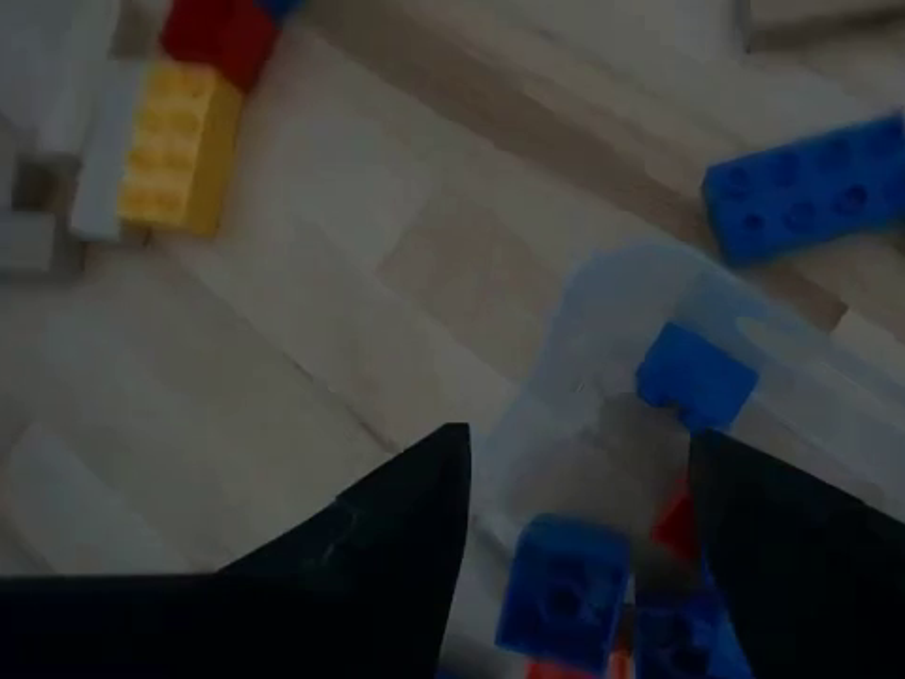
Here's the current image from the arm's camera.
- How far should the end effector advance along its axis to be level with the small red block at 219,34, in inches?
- 6.6 inches
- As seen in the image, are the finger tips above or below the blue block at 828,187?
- below
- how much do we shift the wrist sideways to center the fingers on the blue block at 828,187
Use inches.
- 3.4 inches to the right
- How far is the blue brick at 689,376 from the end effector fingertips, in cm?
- 8.3 centimeters
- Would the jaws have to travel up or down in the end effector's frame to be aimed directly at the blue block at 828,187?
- up
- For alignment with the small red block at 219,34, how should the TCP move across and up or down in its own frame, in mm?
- 132 millimeters to the left; 85 millimeters up
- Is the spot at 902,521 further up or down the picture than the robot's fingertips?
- down
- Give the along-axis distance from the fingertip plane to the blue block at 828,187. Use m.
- 0.106 meters
